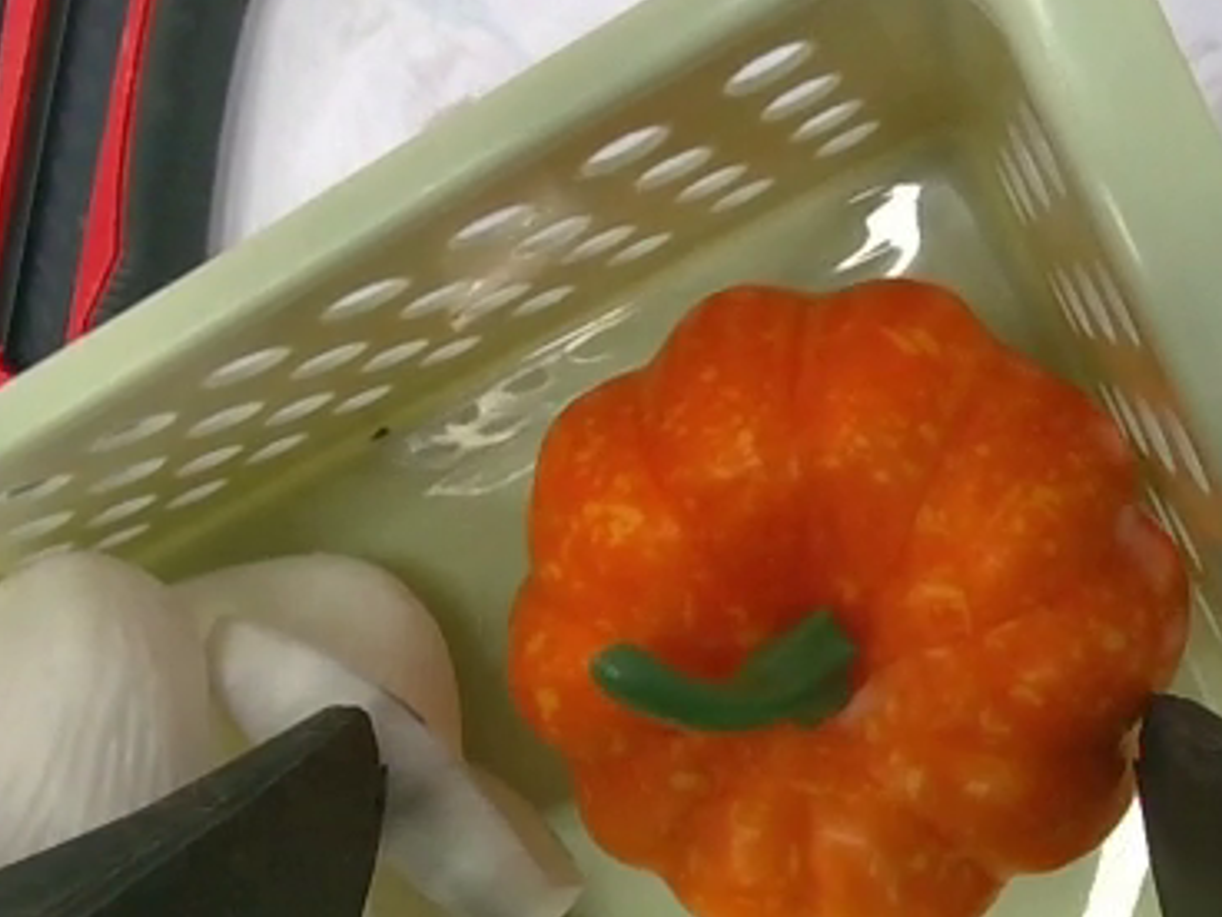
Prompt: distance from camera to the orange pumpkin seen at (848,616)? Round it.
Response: 15 cm

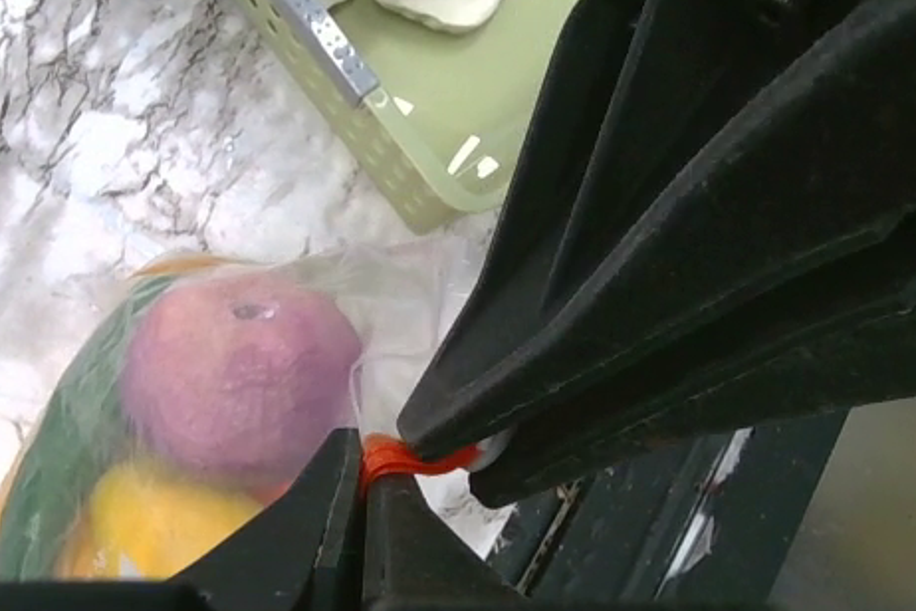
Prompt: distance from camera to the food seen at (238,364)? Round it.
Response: 21 cm

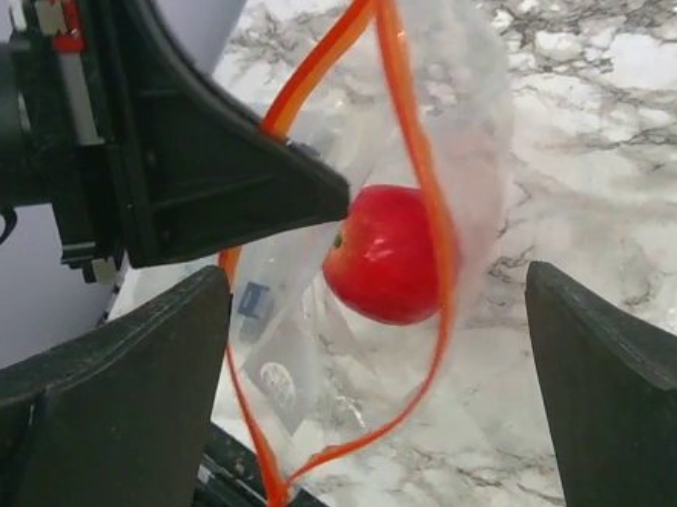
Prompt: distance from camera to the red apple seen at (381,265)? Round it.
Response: 32 cm

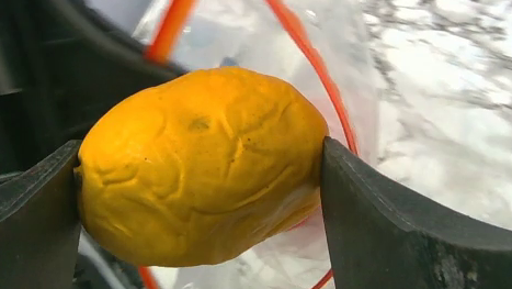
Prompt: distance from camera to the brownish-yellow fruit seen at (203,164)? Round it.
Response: 11 cm

